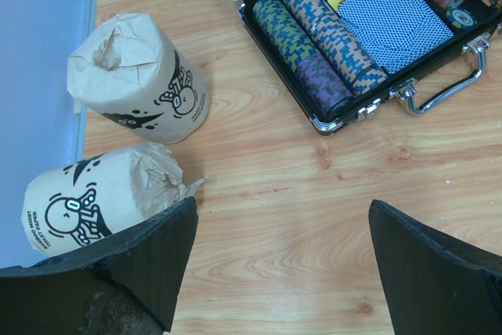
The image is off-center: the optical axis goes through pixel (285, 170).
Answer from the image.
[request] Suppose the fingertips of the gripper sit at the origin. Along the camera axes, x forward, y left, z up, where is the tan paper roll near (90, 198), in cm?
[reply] 12.5, 17.8, -0.8
